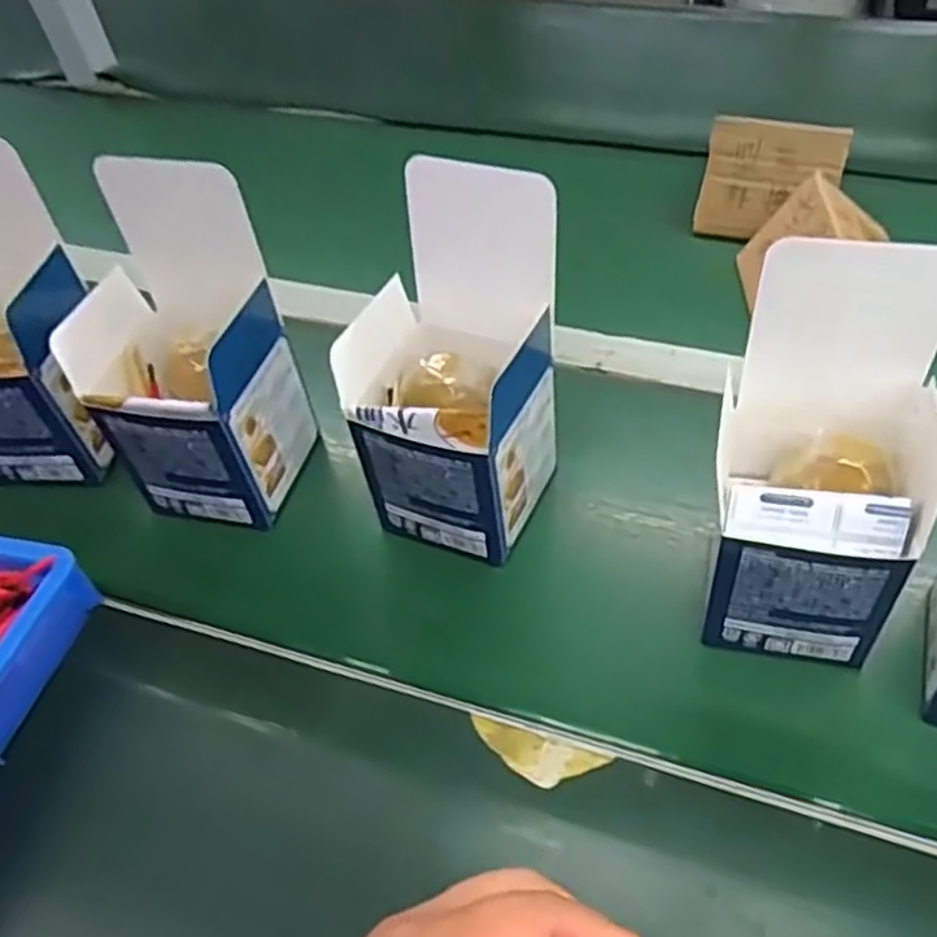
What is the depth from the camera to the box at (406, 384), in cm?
42.9
